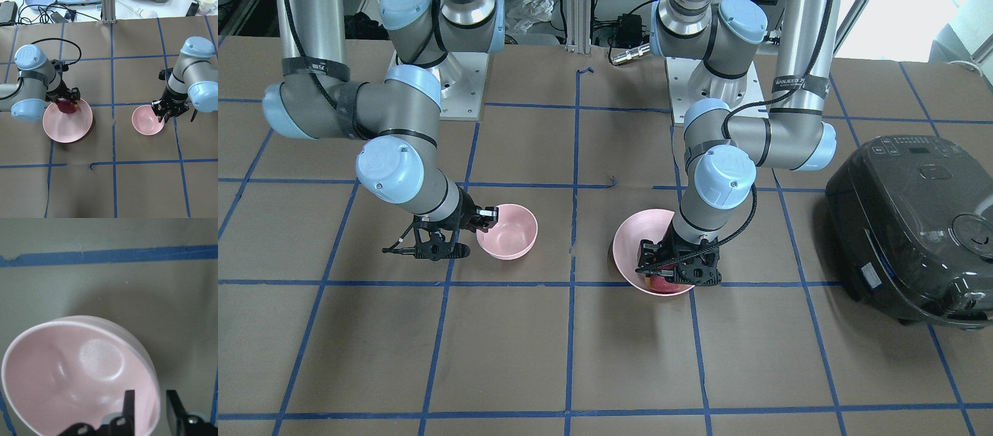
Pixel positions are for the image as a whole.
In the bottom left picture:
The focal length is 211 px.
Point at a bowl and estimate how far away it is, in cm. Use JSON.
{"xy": [70, 377], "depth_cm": 20.3}
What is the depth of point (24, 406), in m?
0.17
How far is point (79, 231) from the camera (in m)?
0.16
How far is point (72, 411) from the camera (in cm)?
19.6
